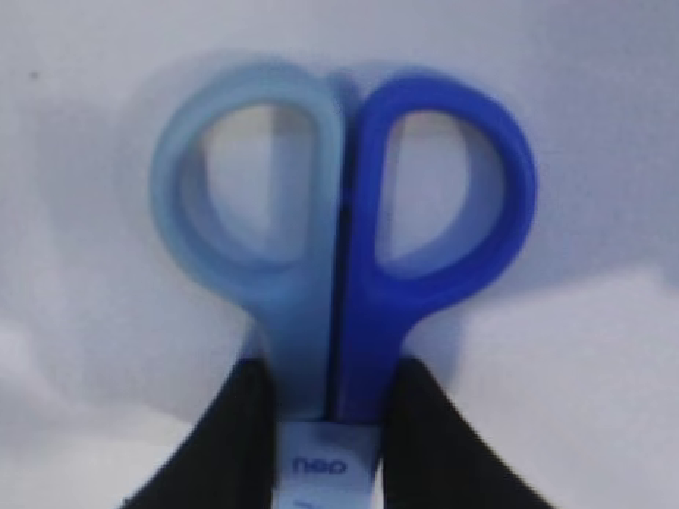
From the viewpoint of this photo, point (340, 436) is 11 centimeters away.
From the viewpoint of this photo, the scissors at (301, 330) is 11 centimeters away.
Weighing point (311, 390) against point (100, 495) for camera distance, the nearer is point (311, 390).
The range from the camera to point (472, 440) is 9 centimeters.
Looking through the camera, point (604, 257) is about 11 centimeters away.
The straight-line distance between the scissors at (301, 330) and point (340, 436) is 2 centimeters.
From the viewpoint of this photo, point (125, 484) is 13 centimeters away.
